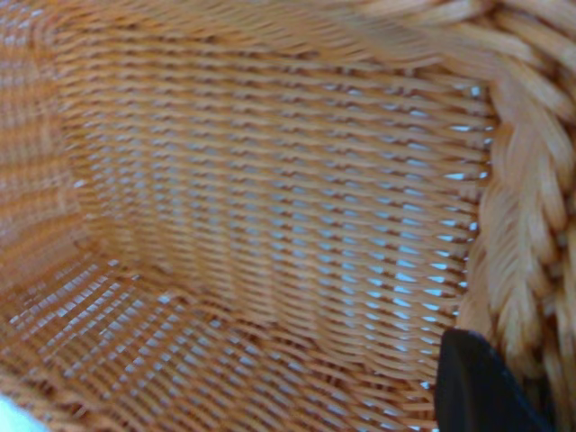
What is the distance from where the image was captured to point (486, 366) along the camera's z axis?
0.346 ft

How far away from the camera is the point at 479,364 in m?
0.106

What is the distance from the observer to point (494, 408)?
0.304ft
